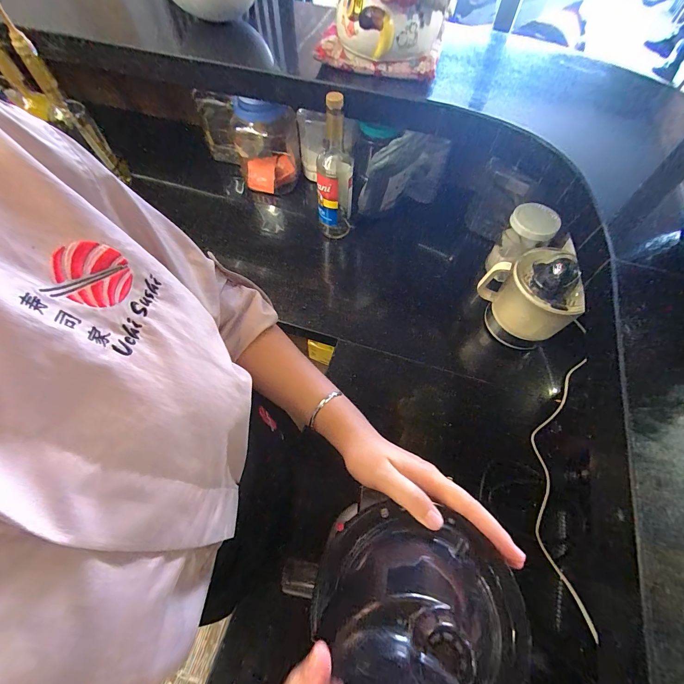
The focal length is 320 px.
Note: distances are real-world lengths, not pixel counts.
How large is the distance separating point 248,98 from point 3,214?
720mm

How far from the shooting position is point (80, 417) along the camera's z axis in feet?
0.527

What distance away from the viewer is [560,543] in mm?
491

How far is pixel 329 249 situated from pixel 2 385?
35.59 inches

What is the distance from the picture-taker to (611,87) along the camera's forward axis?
62.6 centimetres

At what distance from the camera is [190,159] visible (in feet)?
3.212

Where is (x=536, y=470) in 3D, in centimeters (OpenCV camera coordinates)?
(33.0, 21.9, 54.7)

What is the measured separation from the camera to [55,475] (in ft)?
0.500

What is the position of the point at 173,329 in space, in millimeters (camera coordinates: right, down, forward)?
(-108, -8, 207)

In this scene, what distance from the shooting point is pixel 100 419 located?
0.543 ft

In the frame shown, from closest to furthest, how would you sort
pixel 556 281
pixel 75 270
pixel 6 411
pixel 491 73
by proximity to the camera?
pixel 6 411 → pixel 75 270 → pixel 556 281 → pixel 491 73

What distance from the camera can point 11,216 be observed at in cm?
16.2

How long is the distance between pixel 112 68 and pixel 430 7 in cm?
84.0

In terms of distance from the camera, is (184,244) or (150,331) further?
(184,244)

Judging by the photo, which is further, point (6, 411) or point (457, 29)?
point (457, 29)

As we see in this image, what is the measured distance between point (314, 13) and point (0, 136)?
2.335 m

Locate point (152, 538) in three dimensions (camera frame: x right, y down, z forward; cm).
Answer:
(-10.6, 11.0, 18.1)

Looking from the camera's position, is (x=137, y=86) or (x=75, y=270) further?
(x=137, y=86)

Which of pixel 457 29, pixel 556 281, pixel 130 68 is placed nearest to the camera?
pixel 556 281

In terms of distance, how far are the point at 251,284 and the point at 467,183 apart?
61.4 centimetres

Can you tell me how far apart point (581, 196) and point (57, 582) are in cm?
88.5

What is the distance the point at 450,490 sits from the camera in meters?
0.276

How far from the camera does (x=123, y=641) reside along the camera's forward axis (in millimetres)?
161
